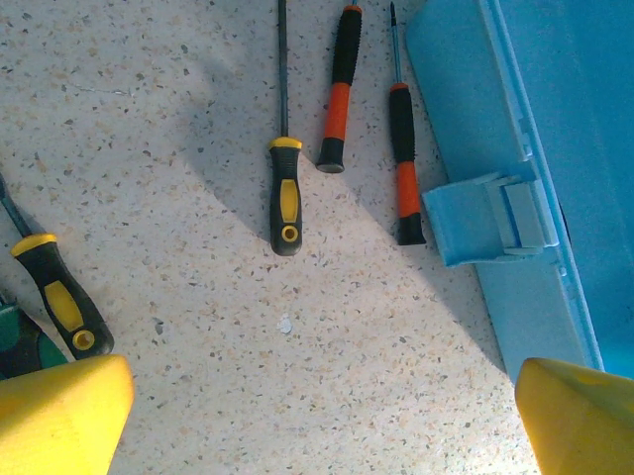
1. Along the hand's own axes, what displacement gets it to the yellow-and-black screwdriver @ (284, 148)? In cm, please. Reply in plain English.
2.0 centimeters left, 2.3 centimeters up and 13.0 centimeters forward, gripper frame.
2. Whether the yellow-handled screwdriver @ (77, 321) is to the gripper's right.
No
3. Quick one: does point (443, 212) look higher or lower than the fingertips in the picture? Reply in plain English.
In the picture, point (443, 212) appears higher than the fingertips.
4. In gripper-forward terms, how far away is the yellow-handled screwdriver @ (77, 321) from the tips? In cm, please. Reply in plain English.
Looks like 5.9 centimeters.
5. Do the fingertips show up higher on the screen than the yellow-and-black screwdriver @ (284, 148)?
No.
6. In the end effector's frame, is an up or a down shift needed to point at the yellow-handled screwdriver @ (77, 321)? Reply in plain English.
In the gripper's own frame, the vertical direction toward the yellow-handled screwdriver @ (77, 321) is down.
